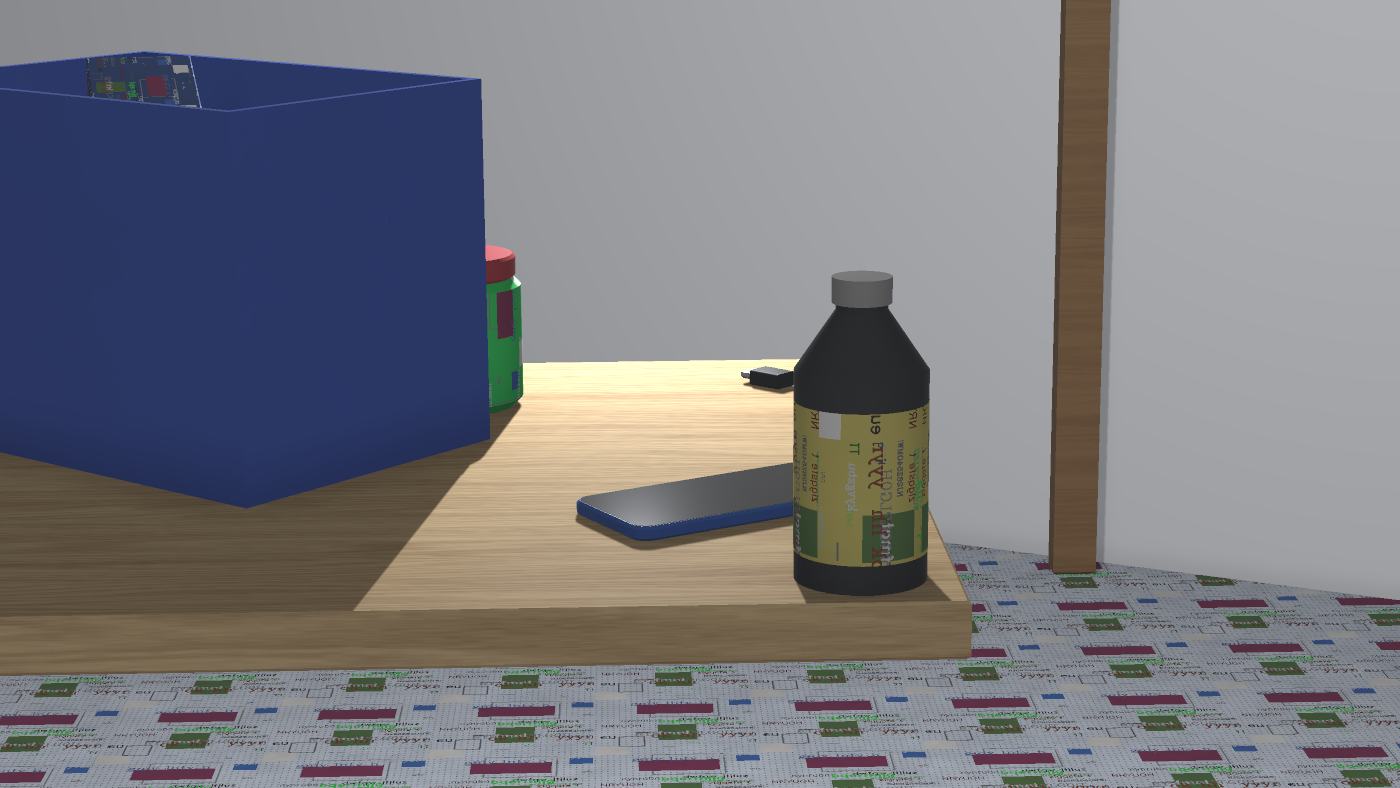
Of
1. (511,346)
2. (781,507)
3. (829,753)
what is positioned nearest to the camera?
(781,507)

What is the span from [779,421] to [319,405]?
1.016 feet

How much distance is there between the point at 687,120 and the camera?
15.246 feet

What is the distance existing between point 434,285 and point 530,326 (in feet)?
10.804

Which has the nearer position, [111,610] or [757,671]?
[111,610]

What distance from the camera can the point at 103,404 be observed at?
5.090 feet

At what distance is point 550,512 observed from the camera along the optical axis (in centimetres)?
147.8

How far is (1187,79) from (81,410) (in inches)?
115.75

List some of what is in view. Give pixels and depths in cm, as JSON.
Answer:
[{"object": "phone", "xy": [694, 504], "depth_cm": 146.1}]

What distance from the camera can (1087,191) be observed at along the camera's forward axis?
4257 millimetres

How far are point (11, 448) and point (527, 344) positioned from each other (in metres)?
3.278

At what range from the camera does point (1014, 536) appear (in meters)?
4.527

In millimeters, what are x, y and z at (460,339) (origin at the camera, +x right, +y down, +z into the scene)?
(-143, -33, 1611)

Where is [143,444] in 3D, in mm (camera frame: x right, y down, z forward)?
(-318, 29, 1536)

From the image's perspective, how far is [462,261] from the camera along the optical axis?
1.603 meters

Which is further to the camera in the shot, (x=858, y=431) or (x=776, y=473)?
(x=776, y=473)

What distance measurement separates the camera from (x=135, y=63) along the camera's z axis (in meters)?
1.667

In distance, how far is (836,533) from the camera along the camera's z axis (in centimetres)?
131.9
